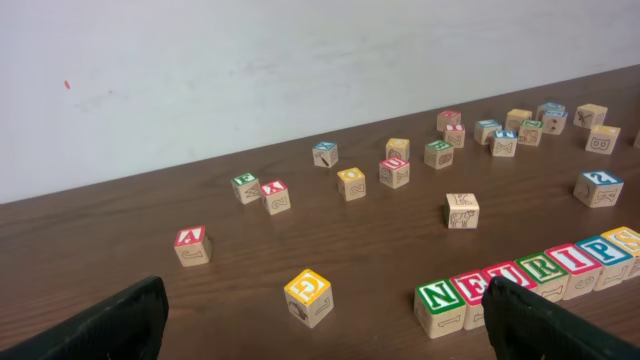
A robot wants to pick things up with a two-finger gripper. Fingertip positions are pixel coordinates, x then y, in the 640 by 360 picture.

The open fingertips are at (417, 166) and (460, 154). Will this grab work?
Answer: Yes

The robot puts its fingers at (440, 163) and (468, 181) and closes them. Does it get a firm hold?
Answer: No

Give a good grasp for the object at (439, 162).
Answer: [[417, 158], [459, 160]]

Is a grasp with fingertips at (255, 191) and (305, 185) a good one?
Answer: No

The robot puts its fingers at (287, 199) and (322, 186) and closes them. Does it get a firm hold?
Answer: No

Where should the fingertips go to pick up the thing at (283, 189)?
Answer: [[257, 209], [295, 196]]

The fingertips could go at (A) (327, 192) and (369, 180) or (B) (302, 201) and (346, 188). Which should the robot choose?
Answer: A

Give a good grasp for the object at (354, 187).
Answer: [[328, 194], [375, 186]]

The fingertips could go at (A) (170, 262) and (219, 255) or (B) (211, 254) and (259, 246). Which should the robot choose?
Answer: A

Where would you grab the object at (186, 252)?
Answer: [[174, 256], [220, 248]]

